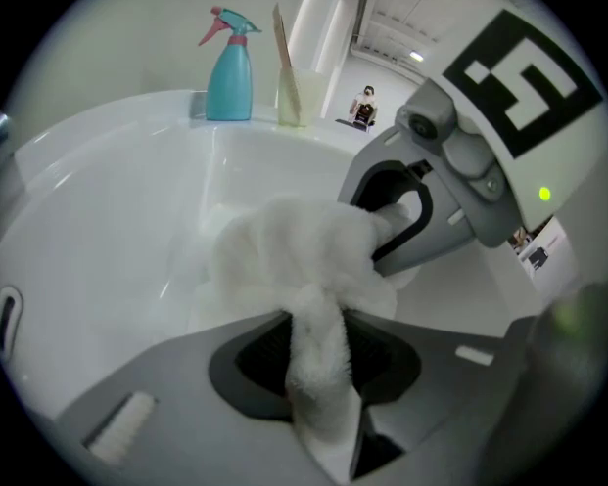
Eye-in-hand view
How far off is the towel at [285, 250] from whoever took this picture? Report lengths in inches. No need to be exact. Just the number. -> 4
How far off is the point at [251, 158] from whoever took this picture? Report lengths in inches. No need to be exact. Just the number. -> 7
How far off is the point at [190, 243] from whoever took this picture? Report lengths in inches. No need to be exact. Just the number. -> 6
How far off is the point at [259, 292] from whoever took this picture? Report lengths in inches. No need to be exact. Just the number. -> 4
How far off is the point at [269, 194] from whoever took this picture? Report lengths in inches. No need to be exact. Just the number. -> 8
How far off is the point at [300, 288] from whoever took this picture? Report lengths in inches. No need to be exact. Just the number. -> 4
